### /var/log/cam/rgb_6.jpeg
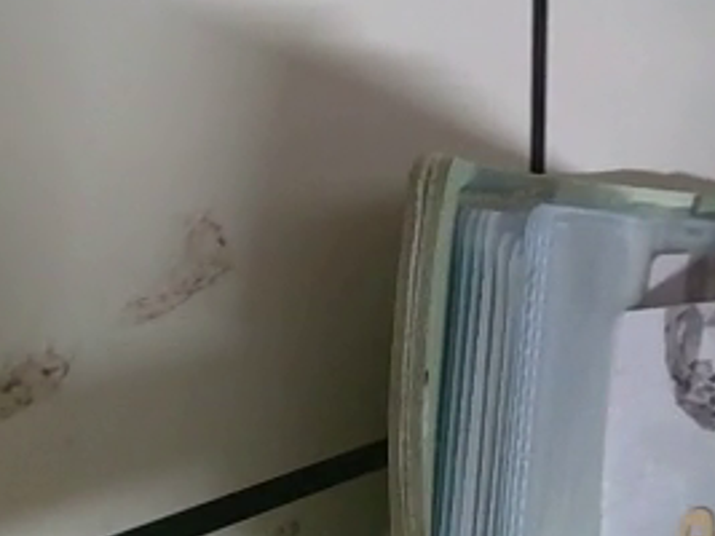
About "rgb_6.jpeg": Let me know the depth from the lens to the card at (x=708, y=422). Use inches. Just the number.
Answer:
7.1
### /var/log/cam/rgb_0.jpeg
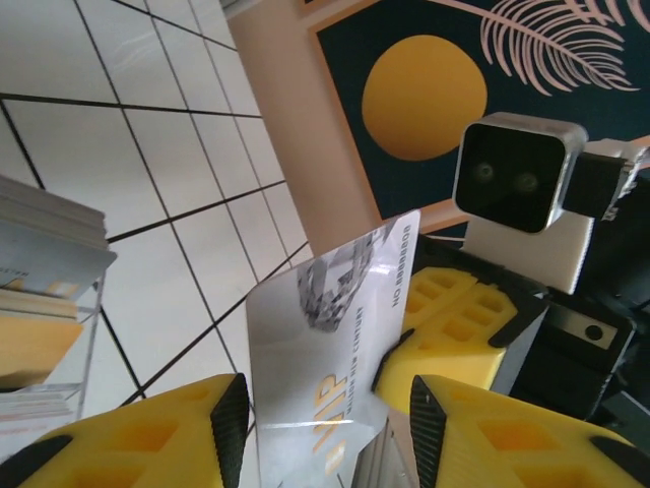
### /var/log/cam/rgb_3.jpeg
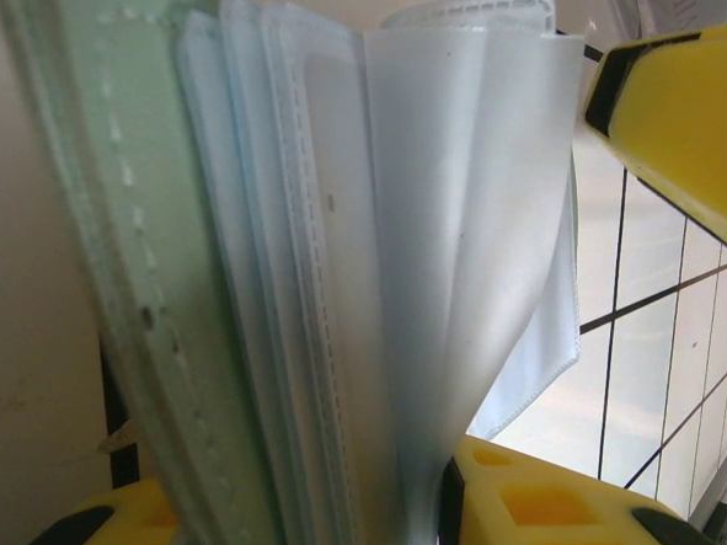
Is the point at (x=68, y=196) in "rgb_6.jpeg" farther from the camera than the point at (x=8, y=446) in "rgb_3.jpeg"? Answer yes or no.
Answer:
Yes
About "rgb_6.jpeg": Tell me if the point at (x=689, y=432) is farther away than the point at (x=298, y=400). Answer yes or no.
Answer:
Yes
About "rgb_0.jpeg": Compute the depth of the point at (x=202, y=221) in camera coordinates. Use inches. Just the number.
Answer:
15.3
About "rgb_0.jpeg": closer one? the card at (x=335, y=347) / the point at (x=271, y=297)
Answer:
point at (x=271, y=297)
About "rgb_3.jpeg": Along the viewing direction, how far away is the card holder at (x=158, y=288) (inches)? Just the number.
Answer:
2.2
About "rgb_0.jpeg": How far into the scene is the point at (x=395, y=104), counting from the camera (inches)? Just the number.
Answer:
24.1
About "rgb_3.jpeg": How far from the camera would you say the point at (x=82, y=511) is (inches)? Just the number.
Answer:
2.5
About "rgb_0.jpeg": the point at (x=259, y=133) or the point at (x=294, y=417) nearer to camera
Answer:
point at (x=294, y=417)
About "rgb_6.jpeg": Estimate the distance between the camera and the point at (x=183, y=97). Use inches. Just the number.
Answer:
4.6
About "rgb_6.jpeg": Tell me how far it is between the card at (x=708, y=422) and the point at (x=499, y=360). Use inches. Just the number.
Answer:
2.5
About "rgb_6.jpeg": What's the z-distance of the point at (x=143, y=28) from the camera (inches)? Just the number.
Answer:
4.4
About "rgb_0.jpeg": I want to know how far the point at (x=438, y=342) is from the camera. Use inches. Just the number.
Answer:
5.0
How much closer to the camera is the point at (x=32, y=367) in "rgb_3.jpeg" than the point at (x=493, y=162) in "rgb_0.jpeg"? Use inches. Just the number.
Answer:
3.9
